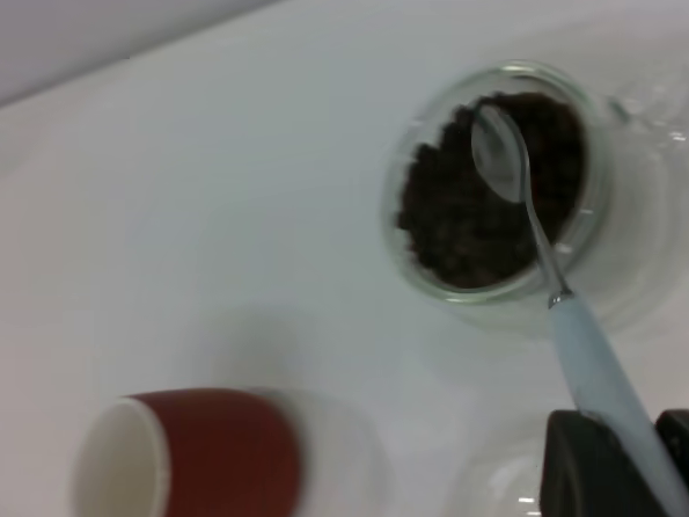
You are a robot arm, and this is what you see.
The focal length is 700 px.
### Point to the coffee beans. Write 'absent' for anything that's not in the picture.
468,205

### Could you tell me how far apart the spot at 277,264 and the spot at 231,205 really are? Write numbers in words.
sixty-six millimetres

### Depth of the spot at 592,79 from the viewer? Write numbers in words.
three hundred fifteen millimetres

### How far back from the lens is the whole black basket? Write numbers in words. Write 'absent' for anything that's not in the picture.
absent

